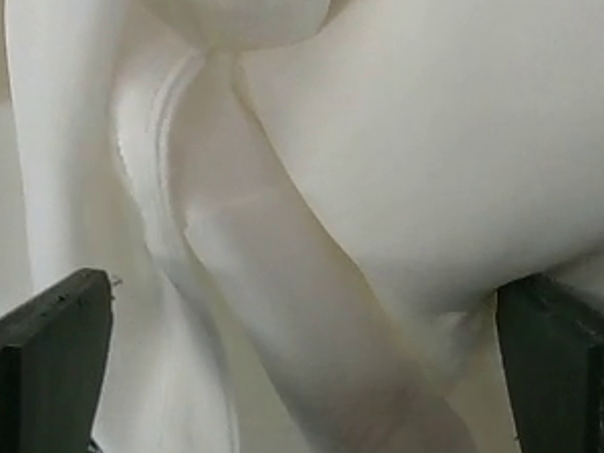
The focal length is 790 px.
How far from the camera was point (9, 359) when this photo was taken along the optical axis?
0.102 metres

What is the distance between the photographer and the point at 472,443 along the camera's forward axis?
152mm

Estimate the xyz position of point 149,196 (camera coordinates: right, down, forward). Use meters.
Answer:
(-0.027, -0.005, 0.141)

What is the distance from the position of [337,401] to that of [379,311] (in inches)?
0.70

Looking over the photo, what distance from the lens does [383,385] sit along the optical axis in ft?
0.470

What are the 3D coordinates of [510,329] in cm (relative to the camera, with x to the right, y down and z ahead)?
(3.7, 1.8, 14.1)

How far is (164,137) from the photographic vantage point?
0.138m

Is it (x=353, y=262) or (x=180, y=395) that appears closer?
(x=353, y=262)

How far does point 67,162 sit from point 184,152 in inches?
1.01

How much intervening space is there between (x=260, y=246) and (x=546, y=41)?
58 mm

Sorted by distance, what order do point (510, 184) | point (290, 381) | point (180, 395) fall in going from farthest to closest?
point (180, 395) → point (290, 381) → point (510, 184)

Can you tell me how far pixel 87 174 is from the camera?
0.151 m

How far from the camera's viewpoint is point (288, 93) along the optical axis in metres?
0.144

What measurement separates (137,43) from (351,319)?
0.063 metres

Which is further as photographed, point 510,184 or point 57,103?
point 57,103

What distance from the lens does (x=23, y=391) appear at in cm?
10.6

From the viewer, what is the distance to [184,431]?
163mm

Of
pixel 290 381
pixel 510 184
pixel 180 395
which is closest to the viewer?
pixel 510 184

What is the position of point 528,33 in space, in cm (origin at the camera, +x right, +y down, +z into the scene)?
(3.3, -2.8, 11.5)

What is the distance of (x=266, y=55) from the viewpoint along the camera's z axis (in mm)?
147

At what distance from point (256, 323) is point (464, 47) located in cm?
5.9

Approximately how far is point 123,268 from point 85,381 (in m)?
0.030

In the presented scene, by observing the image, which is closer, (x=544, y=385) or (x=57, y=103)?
(x=544, y=385)
